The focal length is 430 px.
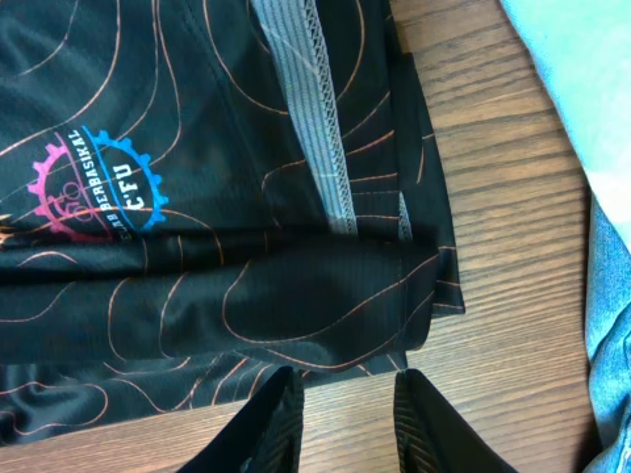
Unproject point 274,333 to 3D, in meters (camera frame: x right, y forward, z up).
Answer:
(-0.014, 0.150, -0.034)

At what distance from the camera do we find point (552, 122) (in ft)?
0.469

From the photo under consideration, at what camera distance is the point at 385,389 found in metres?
0.224

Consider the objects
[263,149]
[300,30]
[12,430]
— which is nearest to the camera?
[300,30]

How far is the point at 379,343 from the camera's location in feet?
0.517

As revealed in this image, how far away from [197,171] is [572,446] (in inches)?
11.03

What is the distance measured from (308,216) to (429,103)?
5.6cm

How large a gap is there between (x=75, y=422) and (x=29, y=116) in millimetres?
165

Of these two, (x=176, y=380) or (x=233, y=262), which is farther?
(x=176, y=380)

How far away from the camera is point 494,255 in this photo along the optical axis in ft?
0.575

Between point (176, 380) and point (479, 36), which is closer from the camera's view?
point (479, 36)

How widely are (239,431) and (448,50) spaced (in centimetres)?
12.2

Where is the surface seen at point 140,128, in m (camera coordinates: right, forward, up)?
(-0.056, 0.141, 0.035)

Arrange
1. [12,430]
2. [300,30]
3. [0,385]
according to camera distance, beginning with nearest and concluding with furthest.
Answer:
[300,30] < [0,385] < [12,430]

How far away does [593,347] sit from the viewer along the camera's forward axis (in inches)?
7.82

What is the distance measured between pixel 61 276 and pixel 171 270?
3.9 centimetres

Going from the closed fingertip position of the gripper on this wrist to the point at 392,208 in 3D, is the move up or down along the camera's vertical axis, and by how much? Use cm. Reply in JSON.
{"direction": "up", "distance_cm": 4.4}

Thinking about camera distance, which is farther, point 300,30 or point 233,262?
point 233,262

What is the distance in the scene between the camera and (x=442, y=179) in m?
0.151

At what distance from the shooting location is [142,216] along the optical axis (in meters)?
0.154

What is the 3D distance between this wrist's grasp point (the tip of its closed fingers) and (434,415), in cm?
3.0

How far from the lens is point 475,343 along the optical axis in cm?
20.5

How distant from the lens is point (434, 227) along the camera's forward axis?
0.158 meters

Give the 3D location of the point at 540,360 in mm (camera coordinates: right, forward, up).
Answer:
(118, 213, -65)

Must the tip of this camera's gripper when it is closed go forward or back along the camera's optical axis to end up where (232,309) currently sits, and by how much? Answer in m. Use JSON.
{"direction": "forward", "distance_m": 0.054}

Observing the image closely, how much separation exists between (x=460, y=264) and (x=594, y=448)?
19.2cm

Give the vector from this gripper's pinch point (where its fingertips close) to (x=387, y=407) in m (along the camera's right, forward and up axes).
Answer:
(0.033, 0.138, -0.060)
